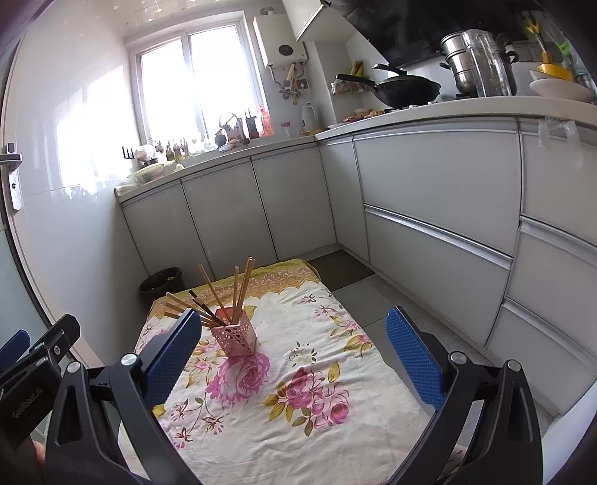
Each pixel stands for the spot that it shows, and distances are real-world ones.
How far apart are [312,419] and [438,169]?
2.230ft

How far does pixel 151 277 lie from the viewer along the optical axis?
44.22 inches

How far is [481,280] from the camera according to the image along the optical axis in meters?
0.486

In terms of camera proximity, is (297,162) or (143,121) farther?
(143,121)

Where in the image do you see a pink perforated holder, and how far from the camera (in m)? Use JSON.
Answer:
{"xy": [234, 337], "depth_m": 0.459}

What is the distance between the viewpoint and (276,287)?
727 millimetres

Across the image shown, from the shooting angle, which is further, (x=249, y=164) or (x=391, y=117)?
(x=249, y=164)

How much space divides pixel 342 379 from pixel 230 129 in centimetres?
178.3

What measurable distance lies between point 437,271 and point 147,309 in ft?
4.453

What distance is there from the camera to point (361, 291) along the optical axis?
110.7cm

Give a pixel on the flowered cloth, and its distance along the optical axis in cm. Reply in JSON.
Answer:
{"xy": [298, 410], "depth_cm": 32.8}

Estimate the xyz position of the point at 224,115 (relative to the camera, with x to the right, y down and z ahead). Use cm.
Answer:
(-56.2, -106.8, 158.7)

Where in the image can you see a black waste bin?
(162, 283)

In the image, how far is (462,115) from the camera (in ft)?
1.218

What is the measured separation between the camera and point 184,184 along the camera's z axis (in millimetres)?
1116

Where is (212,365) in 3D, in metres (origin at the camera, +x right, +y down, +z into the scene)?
(-0.192, 0.278, 0.465)

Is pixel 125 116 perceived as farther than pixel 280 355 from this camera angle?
Yes

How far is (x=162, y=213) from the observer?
3.690ft

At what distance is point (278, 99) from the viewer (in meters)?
1.582

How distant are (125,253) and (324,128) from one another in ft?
4.957
